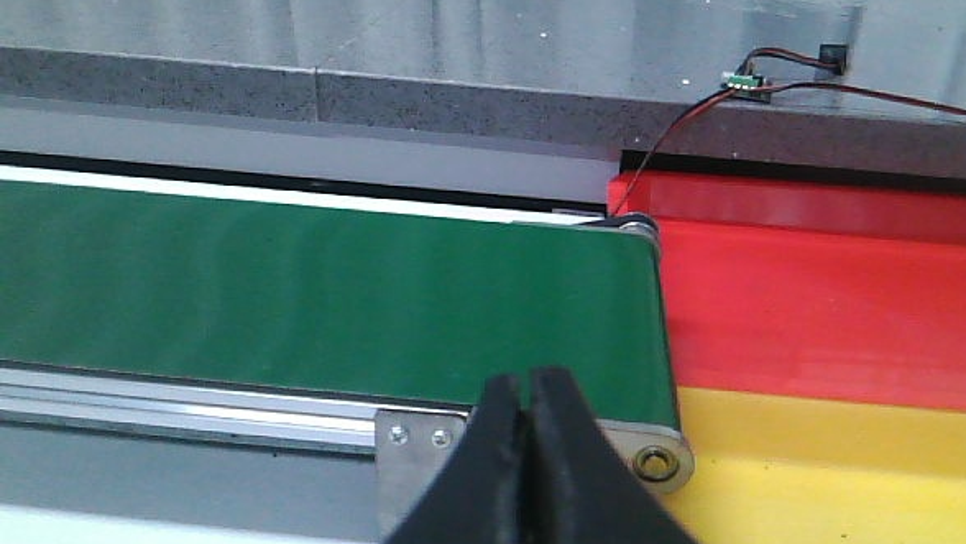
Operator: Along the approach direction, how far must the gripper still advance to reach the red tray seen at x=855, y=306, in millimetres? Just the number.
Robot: 352
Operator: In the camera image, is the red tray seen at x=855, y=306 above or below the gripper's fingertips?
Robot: above
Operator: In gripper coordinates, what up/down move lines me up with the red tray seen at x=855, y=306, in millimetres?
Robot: down: 157
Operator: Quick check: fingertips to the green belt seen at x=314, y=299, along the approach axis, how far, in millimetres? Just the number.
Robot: 217
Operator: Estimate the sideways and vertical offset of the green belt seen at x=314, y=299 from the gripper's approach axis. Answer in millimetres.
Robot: left: 94, down: 87
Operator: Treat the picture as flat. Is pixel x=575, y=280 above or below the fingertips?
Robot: above
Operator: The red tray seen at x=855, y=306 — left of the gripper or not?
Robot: no
